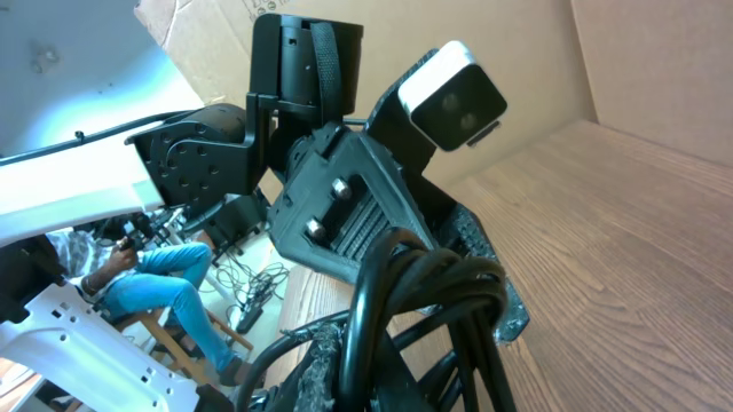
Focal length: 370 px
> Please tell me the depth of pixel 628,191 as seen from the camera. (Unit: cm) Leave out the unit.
59.4
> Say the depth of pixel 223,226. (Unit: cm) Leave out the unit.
375.6
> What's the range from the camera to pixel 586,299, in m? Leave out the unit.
0.470
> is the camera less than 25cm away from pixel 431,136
yep
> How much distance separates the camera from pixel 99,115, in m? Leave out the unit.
3.306
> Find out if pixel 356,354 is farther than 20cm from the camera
nope
